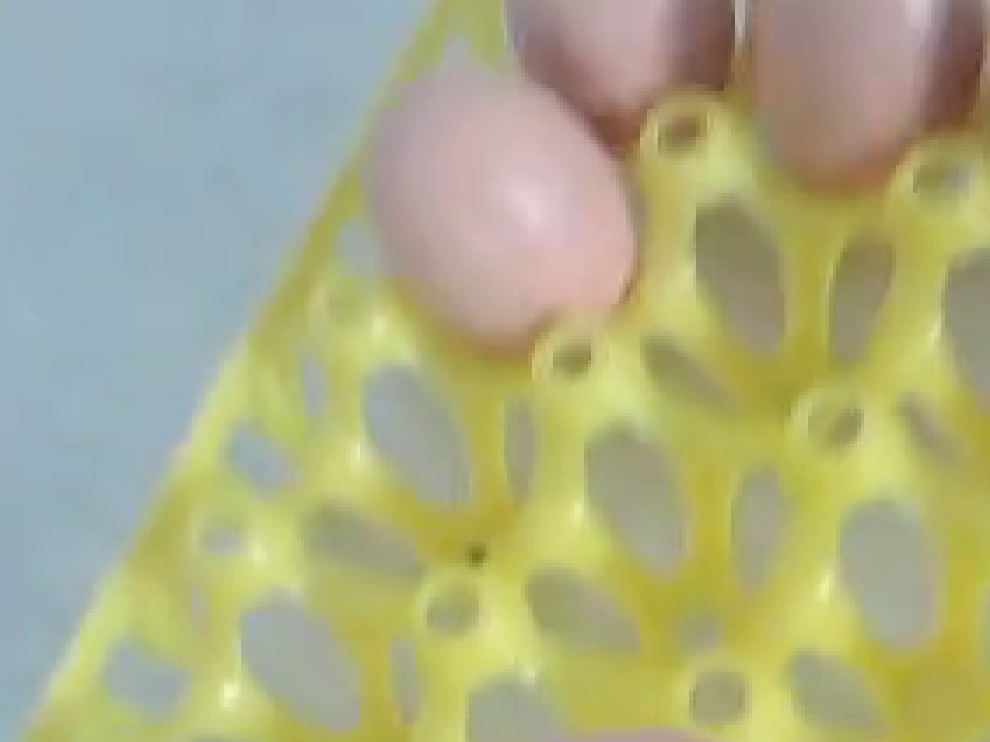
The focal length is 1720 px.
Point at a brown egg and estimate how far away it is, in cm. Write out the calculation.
Position in the image: (869, 36)
Opposite edges: (753, 29), (984, 29)
Size in the image = 984 - 753 = 231 px
Actual size ~ 4.0 cm
Distance = focal length * actual size / size in the image = 1720 * 4.0 / 231 = 29.8 cm
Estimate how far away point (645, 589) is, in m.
0.31
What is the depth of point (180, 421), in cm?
38.3
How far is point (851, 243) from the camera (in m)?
0.32
